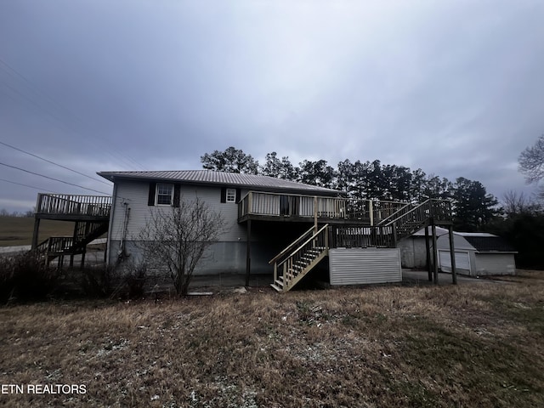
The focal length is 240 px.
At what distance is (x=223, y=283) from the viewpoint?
10.3m

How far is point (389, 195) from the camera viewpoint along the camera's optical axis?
33.6 metres

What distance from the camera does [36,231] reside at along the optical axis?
11406mm

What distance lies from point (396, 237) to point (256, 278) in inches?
263

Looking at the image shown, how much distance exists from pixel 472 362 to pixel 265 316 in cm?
355

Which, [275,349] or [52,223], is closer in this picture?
[275,349]

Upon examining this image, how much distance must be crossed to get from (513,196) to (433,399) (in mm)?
43183

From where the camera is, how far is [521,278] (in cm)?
1370

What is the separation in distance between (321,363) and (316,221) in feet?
23.7

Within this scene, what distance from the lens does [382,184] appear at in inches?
1307

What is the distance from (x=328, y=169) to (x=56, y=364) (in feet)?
108

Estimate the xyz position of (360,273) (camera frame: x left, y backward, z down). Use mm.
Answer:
(-3430, -9258, 2675)

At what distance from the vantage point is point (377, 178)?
33.2 meters

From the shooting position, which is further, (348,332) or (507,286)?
(507,286)

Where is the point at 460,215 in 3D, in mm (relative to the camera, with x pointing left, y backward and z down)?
(-25644, -32656, 1563)

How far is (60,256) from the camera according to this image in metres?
12.7

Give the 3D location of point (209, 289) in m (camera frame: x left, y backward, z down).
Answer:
(2.32, -8.91, 3.17)

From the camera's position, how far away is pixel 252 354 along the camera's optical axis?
370 centimetres

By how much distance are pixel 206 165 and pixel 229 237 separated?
64.8 ft

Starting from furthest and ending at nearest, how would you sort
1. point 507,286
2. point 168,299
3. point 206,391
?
point 507,286 > point 168,299 > point 206,391

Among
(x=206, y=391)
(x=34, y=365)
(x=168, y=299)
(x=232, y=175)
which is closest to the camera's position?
(x=206, y=391)

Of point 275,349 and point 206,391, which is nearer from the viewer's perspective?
point 206,391

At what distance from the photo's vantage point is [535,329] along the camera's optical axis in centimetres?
466
